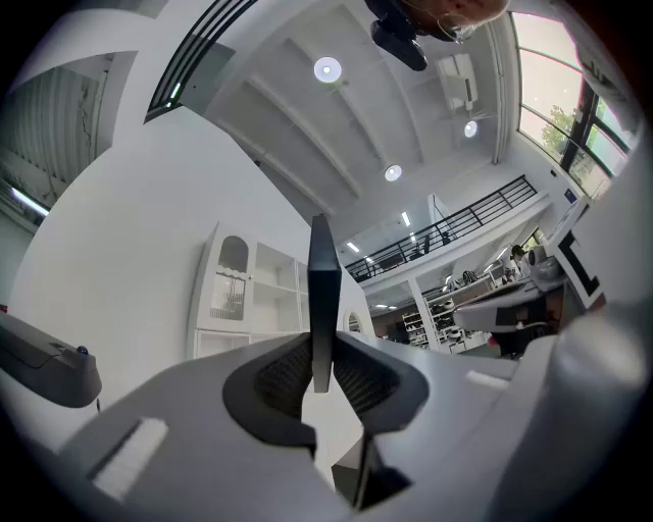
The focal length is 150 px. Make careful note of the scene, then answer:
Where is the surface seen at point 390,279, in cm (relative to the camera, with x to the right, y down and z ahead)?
(199.3, 65.8, 443.6)

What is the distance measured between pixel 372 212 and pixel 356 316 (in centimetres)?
435.6

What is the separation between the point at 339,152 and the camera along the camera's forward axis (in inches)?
150.02

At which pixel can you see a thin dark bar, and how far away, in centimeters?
(322,296), 8.6 centimeters

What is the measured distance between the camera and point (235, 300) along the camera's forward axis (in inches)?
29.58

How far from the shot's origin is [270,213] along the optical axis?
5.516ft

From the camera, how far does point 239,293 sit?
0.788 meters

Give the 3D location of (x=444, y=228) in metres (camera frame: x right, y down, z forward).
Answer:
(3.717, -0.916, 4.032)

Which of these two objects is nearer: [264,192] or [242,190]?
[242,190]

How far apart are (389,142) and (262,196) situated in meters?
4.124

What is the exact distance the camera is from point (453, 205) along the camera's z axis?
13.306 ft

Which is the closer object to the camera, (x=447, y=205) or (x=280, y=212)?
(x=280, y=212)

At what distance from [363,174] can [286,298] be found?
4624 mm

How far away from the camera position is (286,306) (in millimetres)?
1220

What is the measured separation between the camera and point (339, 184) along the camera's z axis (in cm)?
455.0

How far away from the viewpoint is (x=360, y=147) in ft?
12.293

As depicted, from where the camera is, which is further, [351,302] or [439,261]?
[439,261]

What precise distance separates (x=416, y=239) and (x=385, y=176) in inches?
91.73
